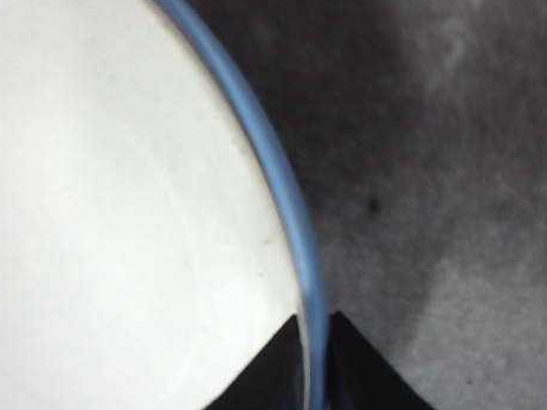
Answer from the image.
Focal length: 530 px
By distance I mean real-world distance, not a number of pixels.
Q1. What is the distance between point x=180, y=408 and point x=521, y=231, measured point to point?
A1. 111 millimetres

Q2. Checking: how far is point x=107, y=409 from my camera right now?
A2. 179 millimetres

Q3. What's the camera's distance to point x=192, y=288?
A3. 154 millimetres

